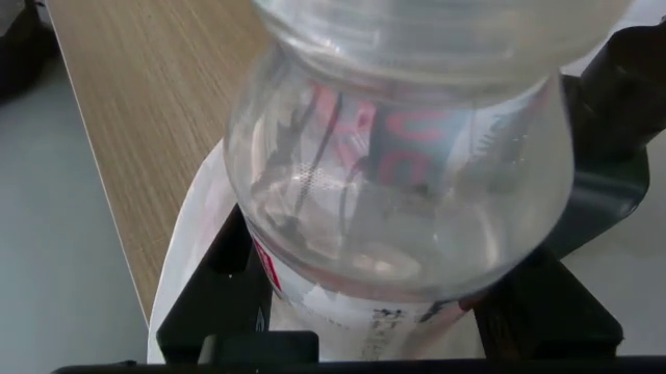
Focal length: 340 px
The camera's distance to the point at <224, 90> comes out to 295 mm.
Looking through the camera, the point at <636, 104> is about 108 mm away.
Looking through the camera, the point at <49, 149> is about 1235 mm away.
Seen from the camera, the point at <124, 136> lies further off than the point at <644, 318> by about 90 mm.
